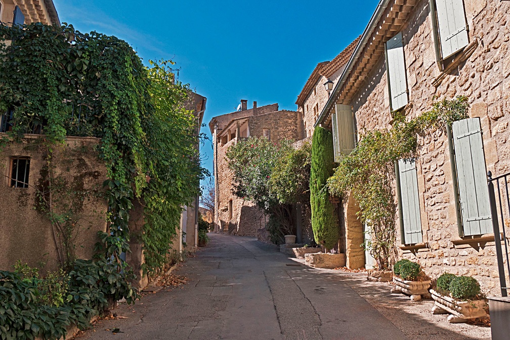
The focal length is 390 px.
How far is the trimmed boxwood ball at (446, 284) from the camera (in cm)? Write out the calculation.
Edge pixels: (449, 273), (441, 293)
True span ~ 30.5 cm
Apparent span = sqrt((449 - 441)**2 + (293 - 273)**2) = 22 px
Depth = focal length * true span / apparent span = 390 * 30.5 / 22 = 540.7 cm
